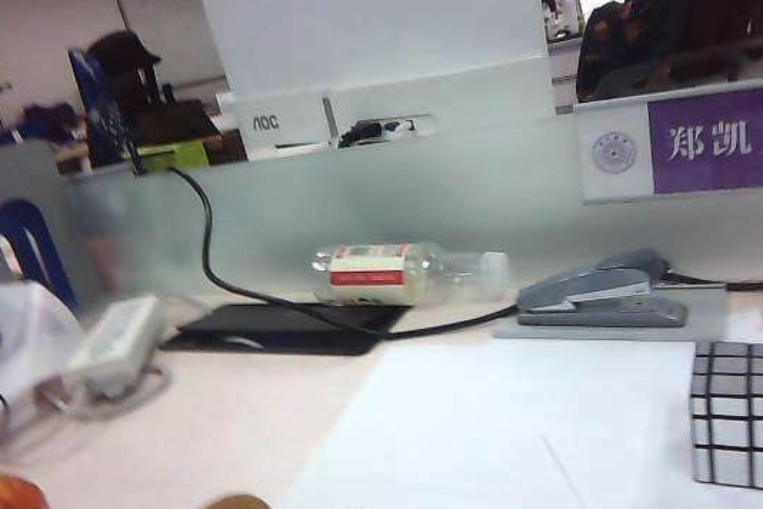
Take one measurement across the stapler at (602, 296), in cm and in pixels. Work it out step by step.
Actual span ≈ 5.4 cm
Endpoints: (602, 262), (602, 326)
Span in pixels = 326 − 262 = 64 px
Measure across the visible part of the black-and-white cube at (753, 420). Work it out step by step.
Actual span ≈ 7.6 cm
Endpoints: (751, 486), (756, 345)
Span in pixels = √((756 − 751)² + (486 − 345)²) = 141 px
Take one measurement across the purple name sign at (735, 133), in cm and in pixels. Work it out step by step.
Actual span ≈ 7.8 cm
Endpoints: (732, 92), (739, 188)
Span in pixels = √((739 − 732)² + (188 − 92)²) = 96 px
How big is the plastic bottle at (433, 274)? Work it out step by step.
Actual span ≈ 20.6 cm
Endpoints: (313, 274), (509, 274)
Span in pixels = 509 − 313 = 196 px
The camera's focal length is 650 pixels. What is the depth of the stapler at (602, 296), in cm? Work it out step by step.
Distance from the camera = focal length × actual span / span in pixels = 650 × 5.4 / 64 = 54.8 cm
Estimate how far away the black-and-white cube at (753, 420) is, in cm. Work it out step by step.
Distance from the camera = focal length × actual span / span in pixels = 650 × 7.6 / 141 = 35.0 cm
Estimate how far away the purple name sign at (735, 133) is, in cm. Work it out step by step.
Distance from the camera = focal length × actual span / span in pixels = 650 × 7.8 / 96 = 52.8 cm
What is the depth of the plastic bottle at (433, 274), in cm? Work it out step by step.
Distance from the camera = focal length × actual span / span in pixels = 650 × 20.6 / 196 = 68.3 cm
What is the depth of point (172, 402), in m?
0.59
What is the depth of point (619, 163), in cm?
56.9
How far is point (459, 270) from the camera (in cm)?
63.7
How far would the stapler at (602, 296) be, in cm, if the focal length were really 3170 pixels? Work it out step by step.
Distance from the camera = focal length × actual span / span in pixels = 3170 × 5.4 / 64 = 267.5 cm
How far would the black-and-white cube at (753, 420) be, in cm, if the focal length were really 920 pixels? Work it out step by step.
Distance from the camera = focal length × actual span / span in pixels = 920 × 7.6 / 141 = 49.6 cm
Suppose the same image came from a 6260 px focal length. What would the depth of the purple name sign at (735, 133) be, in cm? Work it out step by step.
Distance from the camera = focal length × actual span / span in pixels = 6260 × 7.8 / 96 = 508.6 cm
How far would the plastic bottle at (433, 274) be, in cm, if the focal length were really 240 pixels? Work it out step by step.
Distance from the camera = focal length × actual span / span in pixels = 240 × 20.6 / 196 = 25.2 cm
